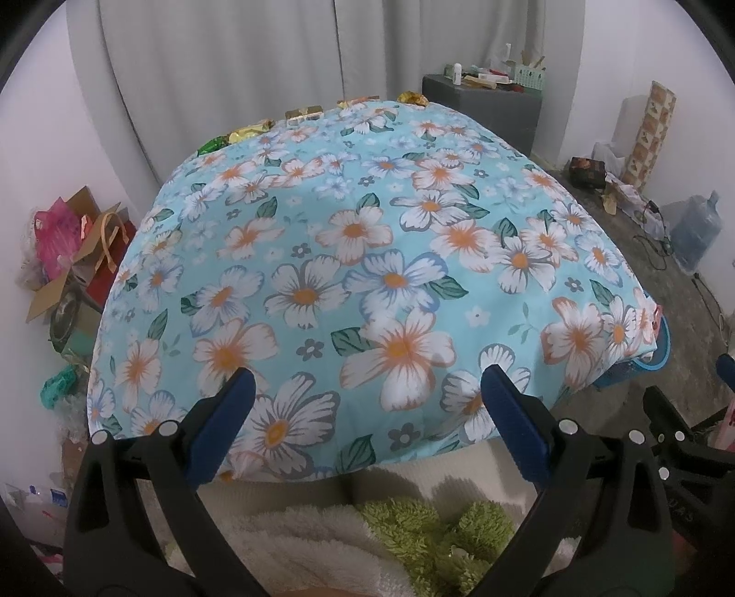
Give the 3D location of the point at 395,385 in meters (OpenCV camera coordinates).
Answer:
(0.014, 0.052, 0.153)

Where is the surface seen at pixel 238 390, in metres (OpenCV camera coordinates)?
(-0.048, 0.036, 0.092)

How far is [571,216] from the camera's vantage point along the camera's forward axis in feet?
0.826

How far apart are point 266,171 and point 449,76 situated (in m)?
1.259

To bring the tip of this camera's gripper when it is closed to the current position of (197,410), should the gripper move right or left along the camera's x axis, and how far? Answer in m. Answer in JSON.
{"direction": "left", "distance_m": 0.054}

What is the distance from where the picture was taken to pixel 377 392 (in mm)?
151

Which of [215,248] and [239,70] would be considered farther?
[239,70]

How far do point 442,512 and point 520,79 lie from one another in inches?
63.10

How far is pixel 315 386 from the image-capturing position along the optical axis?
15.7 cm

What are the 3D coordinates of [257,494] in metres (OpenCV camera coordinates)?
(-0.080, 0.144, 0.152)

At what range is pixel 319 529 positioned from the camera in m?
0.128

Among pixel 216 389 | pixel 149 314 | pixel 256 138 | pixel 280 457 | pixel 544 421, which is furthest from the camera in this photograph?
pixel 256 138

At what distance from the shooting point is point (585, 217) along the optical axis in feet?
0.818

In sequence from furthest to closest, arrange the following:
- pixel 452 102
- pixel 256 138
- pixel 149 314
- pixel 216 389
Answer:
pixel 452 102
pixel 256 138
pixel 149 314
pixel 216 389

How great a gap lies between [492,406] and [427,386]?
0.058 metres

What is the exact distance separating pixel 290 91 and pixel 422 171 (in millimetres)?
966

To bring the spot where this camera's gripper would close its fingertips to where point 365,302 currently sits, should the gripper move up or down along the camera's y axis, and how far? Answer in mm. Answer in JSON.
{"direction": "up", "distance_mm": 28}

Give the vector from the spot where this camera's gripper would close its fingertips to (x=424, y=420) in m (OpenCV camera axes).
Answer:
(0.031, 0.036, 0.013)

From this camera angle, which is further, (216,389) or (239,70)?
(239,70)

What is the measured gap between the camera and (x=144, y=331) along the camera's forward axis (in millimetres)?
197

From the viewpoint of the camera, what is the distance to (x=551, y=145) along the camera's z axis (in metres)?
1.181

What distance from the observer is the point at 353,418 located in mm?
143

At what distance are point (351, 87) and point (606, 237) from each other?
1.143 m

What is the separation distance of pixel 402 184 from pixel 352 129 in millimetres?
176

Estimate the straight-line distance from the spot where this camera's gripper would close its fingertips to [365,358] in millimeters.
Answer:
37

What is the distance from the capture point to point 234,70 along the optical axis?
0.735 metres

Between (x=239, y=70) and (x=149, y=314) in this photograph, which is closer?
(x=149, y=314)
